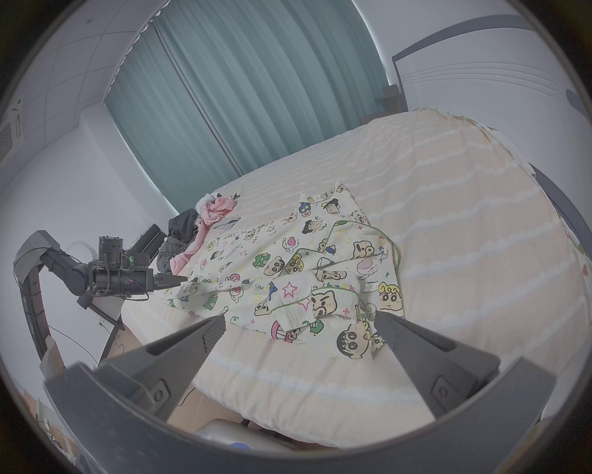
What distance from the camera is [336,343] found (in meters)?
0.17

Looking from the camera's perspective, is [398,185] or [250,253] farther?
[250,253]

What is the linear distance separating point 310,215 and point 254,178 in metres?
0.89

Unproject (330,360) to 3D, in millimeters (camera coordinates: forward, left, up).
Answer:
(173, -45, -159)

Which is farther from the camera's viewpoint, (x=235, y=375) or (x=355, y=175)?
(x=355, y=175)

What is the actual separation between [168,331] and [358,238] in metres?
0.55

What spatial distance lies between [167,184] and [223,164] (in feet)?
3.67

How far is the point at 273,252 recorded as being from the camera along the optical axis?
392mm

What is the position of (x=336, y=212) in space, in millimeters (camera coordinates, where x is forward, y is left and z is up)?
(377, -98, 61)

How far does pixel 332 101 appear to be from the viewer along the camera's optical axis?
111.1cm

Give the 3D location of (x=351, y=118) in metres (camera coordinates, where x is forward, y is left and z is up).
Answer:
(1.228, -0.519, 1.106)

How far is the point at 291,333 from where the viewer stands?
0.21m

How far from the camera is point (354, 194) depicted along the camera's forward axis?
0.40 m

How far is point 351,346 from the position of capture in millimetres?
161

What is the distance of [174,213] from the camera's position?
2.26 m

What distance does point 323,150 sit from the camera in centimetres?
90.4

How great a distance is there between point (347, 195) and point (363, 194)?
0.04 metres

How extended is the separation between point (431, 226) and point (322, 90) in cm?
149.7

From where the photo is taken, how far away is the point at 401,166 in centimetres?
32.9

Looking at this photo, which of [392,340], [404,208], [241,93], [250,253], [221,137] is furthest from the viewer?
[221,137]

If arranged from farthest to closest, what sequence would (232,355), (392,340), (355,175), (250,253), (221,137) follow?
(221,137), (355,175), (250,253), (232,355), (392,340)

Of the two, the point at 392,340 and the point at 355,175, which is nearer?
the point at 392,340

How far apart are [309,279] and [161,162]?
263.4cm
